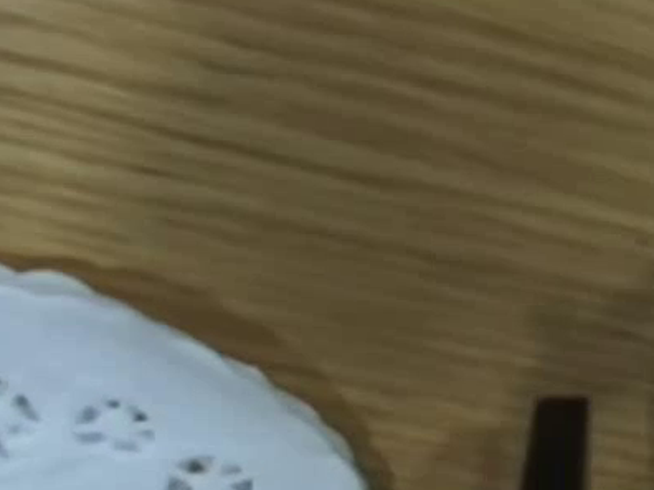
1. Between the table at 303,53 and point 568,482, what's closest to the camera?
Point 568,482 is in front.
2. Give the depth of point 646,370 relative to the camera. Use cm.
Around 18 centimeters.
3. What distance separates point 635,212 from the camera, in cm?
About 17 centimeters from the camera.
